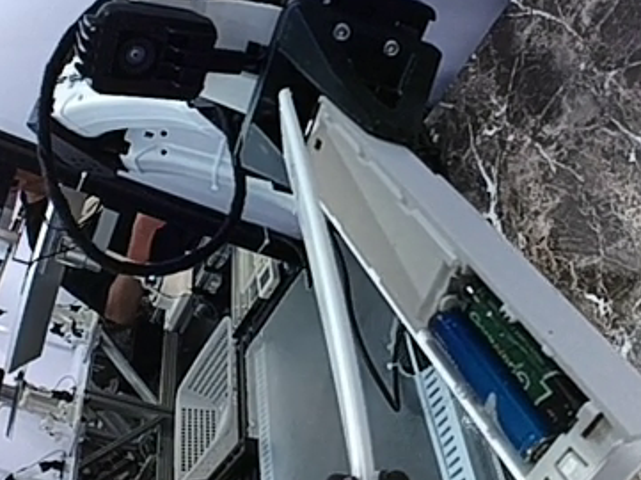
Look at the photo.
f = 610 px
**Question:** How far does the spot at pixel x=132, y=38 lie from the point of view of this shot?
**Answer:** 21.6cm

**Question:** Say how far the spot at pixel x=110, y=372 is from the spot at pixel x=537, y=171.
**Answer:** 359.8cm

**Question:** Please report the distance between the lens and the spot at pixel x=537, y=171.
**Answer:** 52.8cm

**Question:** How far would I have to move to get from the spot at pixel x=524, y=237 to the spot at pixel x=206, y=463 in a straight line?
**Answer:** 80.1cm

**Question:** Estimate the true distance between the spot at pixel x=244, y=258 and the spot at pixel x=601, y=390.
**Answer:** 111.9cm

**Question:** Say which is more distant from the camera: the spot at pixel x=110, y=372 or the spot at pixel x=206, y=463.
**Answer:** the spot at pixel x=110, y=372

